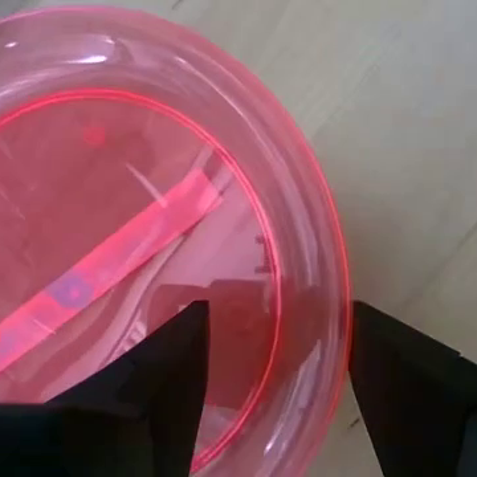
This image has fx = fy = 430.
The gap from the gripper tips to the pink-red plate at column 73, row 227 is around 6.9 centimeters.
